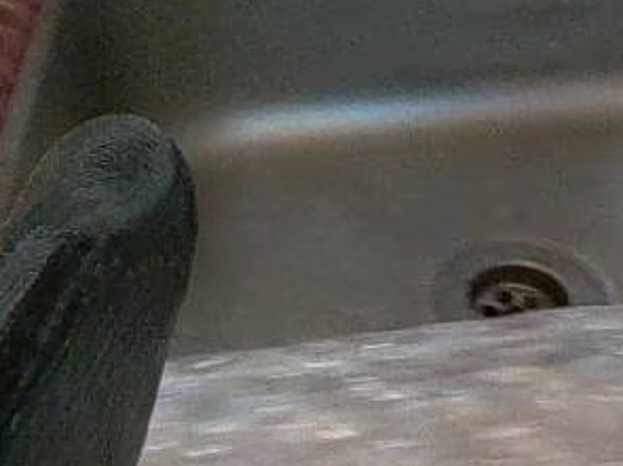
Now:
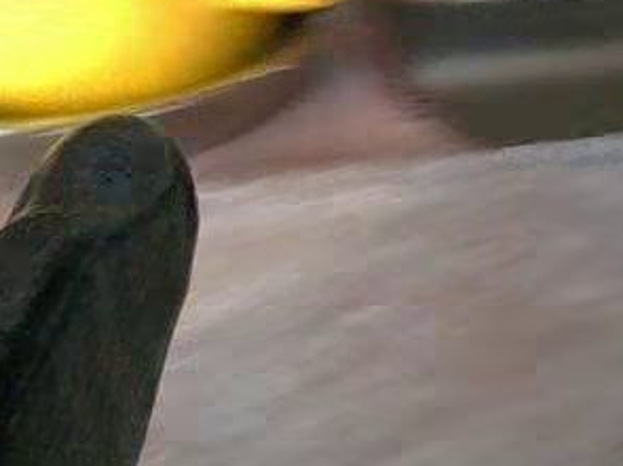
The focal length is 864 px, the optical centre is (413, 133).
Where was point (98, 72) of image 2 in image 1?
out of view
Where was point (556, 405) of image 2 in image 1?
out of view
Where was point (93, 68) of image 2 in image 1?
out of view
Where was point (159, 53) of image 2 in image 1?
out of view
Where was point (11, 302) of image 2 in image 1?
on the gripper
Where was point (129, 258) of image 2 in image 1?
on the gripper
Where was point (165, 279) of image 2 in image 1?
on the gripper
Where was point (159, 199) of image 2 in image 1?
on the gripper
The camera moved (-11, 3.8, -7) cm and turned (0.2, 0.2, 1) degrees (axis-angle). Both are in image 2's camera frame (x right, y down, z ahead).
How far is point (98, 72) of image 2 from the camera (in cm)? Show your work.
Same point in image 1: out of view, so can't triangulate
Depth by eye ≈ 20.5 cm
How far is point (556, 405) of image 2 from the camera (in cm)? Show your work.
Same point in image 1: out of view, so can't triangulate
Depth by eye ≈ 14.7 cm
